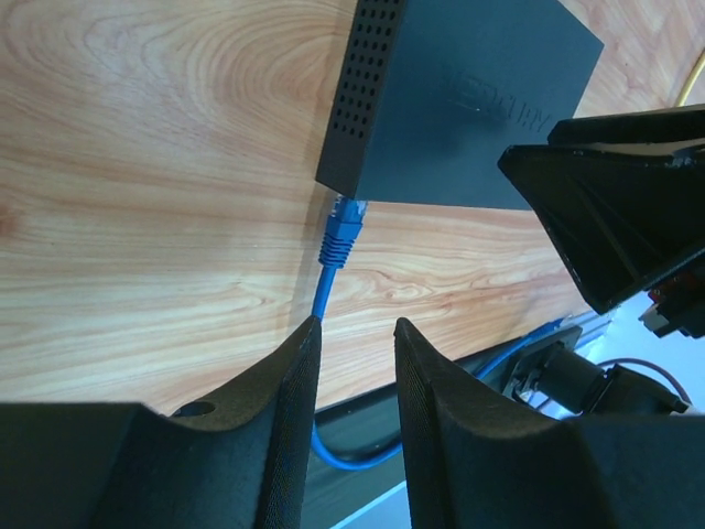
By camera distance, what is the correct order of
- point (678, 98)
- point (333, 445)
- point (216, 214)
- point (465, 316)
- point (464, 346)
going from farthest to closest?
point (678, 98) > point (464, 346) > point (465, 316) > point (333, 445) > point (216, 214)

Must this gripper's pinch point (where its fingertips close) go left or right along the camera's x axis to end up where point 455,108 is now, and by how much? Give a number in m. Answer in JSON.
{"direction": "right", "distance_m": 0.041}

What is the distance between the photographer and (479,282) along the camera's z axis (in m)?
0.328

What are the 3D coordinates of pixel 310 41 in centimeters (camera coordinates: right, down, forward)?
(-1.7, -7.9, 14.8)

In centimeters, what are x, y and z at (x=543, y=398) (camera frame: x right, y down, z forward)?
(25.5, 18.2, 59.3)

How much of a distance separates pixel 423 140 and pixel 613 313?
2.317 ft

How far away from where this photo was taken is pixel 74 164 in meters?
0.118

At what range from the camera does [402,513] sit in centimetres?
42.9

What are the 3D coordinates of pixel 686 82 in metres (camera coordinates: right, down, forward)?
(0.339, -0.193, 0.441)

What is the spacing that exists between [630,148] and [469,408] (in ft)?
0.413

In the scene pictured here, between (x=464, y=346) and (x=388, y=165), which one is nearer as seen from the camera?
(x=388, y=165)

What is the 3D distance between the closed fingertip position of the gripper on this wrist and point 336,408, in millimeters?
140

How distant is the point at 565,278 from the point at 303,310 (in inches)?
14.34

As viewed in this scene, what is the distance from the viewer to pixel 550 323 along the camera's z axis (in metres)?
0.499

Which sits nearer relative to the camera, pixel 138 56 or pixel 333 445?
pixel 138 56

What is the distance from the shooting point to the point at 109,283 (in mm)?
139

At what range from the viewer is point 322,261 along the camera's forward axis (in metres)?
0.185

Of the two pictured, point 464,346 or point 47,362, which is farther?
point 464,346

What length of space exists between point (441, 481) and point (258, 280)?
130mm

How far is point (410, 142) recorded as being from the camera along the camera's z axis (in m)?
0.168

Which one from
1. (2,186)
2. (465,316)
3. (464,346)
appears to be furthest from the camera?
(464,346)

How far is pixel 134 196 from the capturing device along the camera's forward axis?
13.3 centimetres

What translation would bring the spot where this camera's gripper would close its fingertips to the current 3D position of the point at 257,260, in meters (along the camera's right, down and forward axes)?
(-0.041, -0.023, 0.027)

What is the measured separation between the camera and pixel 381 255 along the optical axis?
0.230m

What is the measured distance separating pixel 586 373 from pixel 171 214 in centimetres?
48.0

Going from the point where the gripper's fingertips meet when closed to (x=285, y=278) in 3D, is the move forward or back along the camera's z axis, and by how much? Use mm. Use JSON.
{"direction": "forward", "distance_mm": 42}

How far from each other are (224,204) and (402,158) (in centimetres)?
7.0
